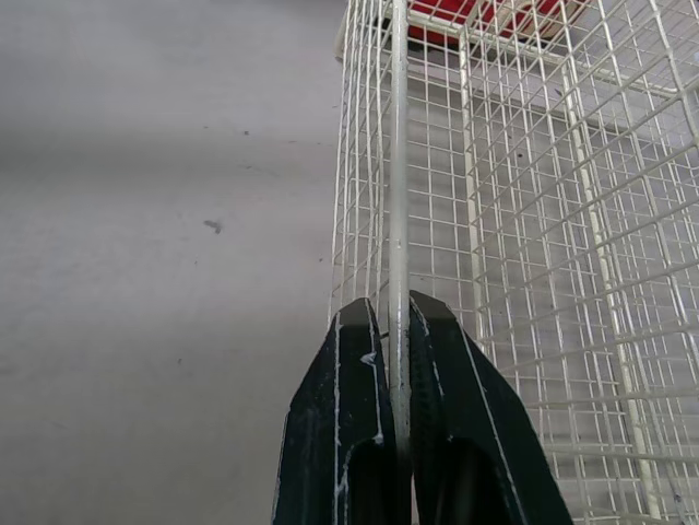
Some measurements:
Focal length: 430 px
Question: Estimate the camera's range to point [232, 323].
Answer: The camera is 17.7 cm from point [232, 323].

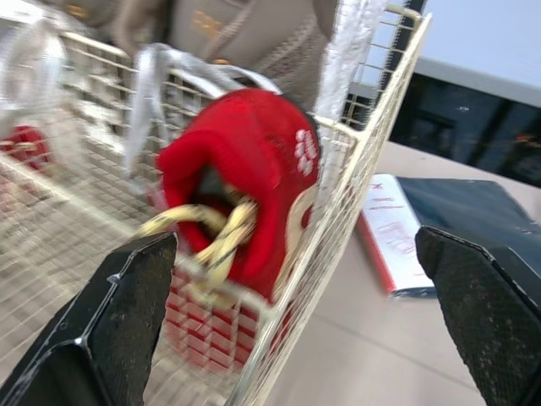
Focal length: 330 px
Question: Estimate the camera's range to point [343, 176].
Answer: The camera is 13.8 cm from point [343, 176].

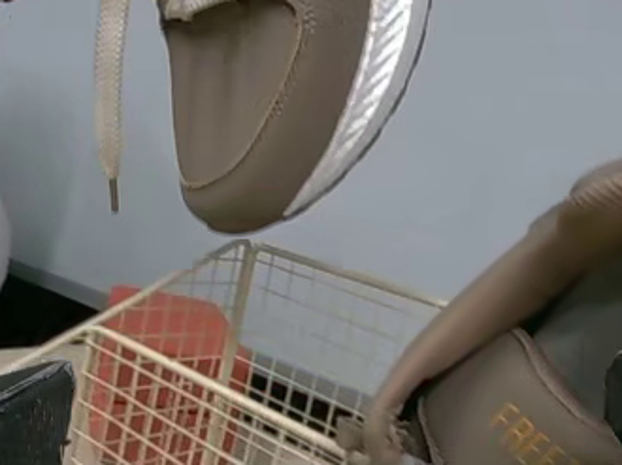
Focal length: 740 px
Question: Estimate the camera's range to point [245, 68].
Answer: The camera is 21.5 cm from point [245, 68].

